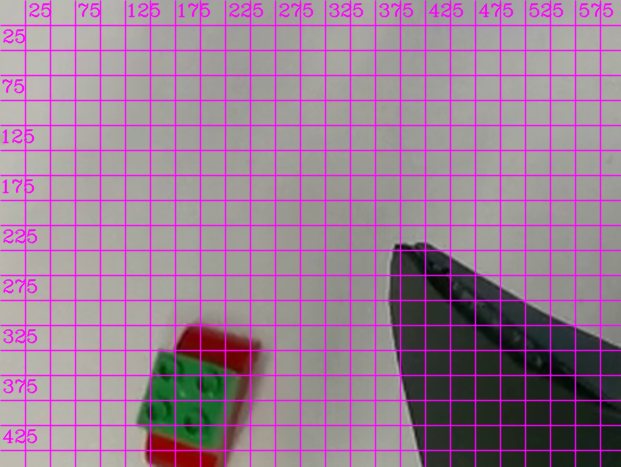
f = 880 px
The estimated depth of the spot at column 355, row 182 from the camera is 0.401 m.
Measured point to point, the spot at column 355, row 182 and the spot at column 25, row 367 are 0.173 m apart.
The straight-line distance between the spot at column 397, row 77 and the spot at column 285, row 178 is 0.070 m.
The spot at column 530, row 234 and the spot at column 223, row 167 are 0.137 m apart.
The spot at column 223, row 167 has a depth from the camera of 0.410 m.
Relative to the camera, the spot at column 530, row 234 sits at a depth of 0.387 m.
